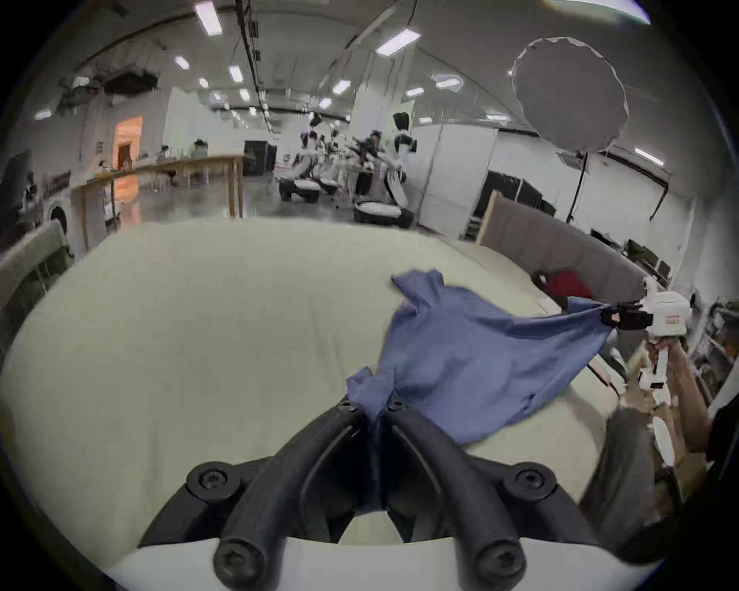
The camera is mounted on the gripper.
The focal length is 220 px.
Pixel x=400, y=161 vs pixel x=331, y=237: is the first one nearer the camera?
Answer: No
What is the distance between the camera and pixel x=355, y=302? I need it in centimeters.
Answer: 43.5
distance camera pixel x=420, y=230
I need it in centimeters.
Answer: 324.4
Checking: how far is pixel x=432, y=322 from my camera right now? I need it in centimeters.
Answer: 39.8
Which one's further back, pixel x=204, y=364 or pixel x=308, y=289?
Answer: pixel x=308, y=289
